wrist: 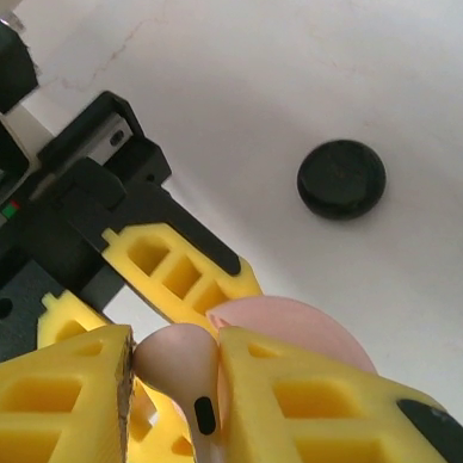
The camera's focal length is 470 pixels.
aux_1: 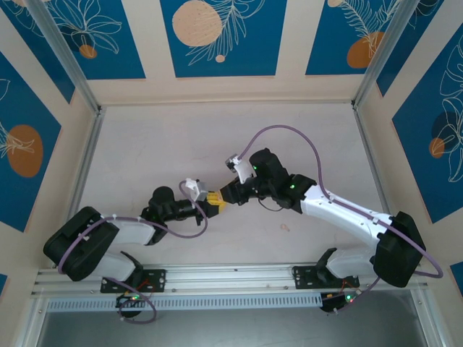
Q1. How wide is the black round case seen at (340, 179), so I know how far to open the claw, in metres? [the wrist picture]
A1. 0.048

